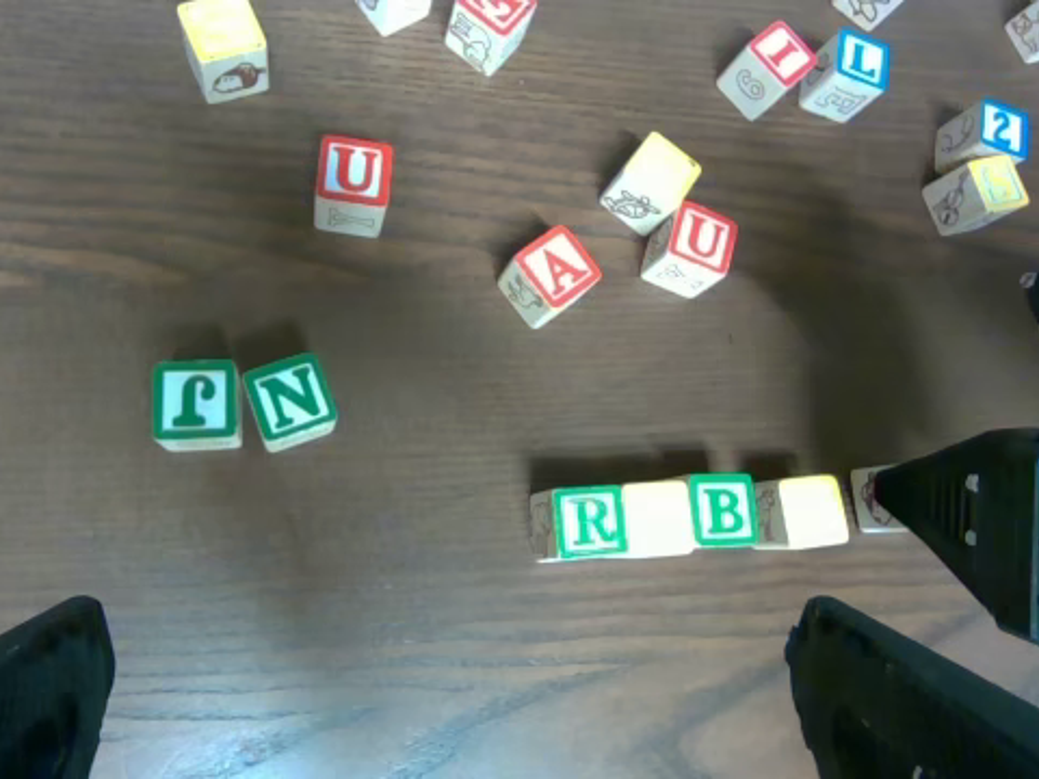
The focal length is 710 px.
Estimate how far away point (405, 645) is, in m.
0.29
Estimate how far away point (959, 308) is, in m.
0.38
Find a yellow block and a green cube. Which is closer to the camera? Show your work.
Yellow block: at (994, 169), depth ≈ 36.8 cm
Green cube: at (195, 401), depth ≈ 26.1 cm
Compare the depths: 26.1 < 36.8
Closer to the camera: green cube
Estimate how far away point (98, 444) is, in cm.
28.0
